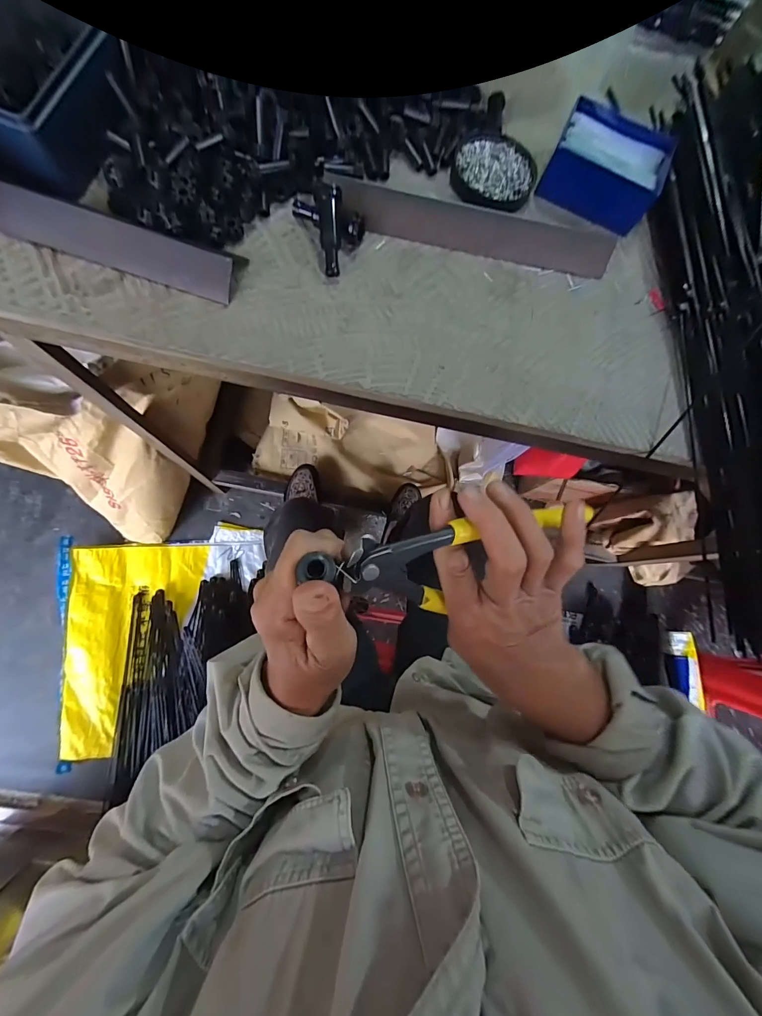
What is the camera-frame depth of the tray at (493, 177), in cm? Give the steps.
Opposite edges: (450, 172), (537, 172)
Physical size parallel to the image plane ≈ 8.9 cm
Apparent size = 537 - 450 = 87 px
Focal length ≈ 390 px
Distance from the camera = focal length · physical size / apparent size = 390 · 8.9 / 87 = 39.9 cm
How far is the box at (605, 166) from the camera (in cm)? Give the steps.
Opposite edges: (557, 145), (659, 194)
Physical size parallel to the image plane ≈ 11.4 cm
Apparent size = √((659 - 557)² + (194 - 145)²) = 113 px
Distance from the camera = focal length · physical size / apparent size = 390 · 11.4 / 113 = 39.3 cm
